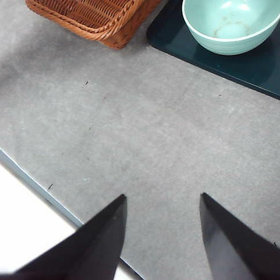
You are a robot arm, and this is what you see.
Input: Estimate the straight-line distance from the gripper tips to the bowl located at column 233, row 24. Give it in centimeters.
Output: 32.1 cm
